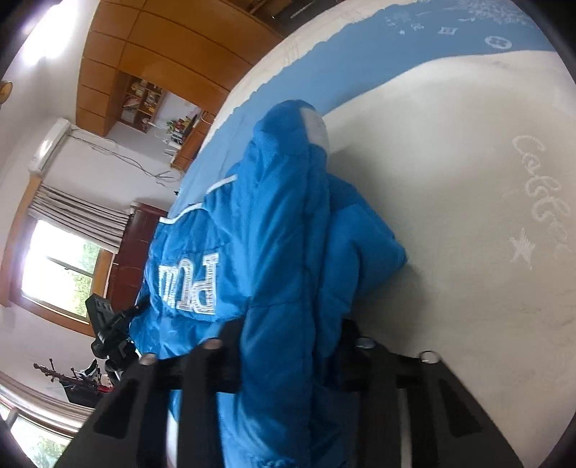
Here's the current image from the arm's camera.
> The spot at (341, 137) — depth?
Roughly 17 centimeters from the viewpoint.
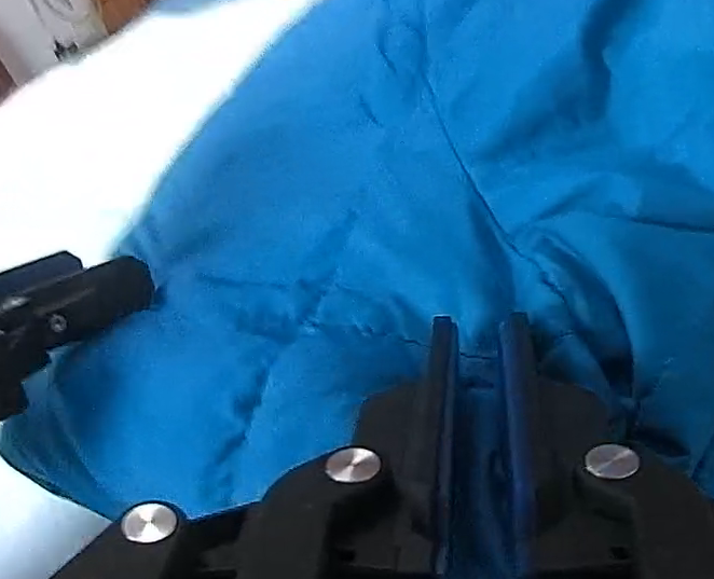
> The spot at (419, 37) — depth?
Roughly 20 centimeters from the viewpoint.
